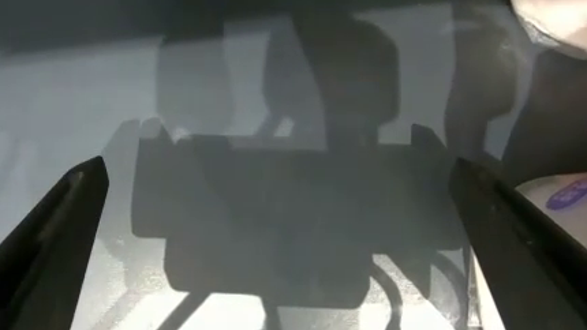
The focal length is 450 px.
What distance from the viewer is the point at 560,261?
96mm

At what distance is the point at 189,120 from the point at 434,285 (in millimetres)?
106

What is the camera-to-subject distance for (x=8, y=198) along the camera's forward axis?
15.5 cm

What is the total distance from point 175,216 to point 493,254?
0.102m

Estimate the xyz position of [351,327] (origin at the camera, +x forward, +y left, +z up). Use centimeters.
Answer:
(15.9, -2.0, -5.8)

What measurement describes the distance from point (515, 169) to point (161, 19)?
137 mm

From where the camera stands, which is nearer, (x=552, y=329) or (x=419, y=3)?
(x=552, y=329)

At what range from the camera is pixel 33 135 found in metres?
0.156

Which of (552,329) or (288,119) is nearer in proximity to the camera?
(552,329)

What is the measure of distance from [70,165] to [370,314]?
0.121 metres

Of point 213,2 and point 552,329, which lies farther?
point 213,2

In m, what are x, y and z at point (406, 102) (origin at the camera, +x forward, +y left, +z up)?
(0.165, -0.039, 0.022)

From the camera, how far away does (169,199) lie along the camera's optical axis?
6.24 inches

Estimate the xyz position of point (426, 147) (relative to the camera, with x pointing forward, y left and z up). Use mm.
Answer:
(165, -47, 6)

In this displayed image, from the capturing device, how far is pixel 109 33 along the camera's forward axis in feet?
0.523

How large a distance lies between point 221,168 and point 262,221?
0.080ft

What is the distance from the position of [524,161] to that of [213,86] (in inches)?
4.46

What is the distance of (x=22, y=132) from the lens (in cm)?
15.6

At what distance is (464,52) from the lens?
16.6 centimetres

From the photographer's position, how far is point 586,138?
0.167 metres

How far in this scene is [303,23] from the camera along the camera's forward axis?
16.3cm
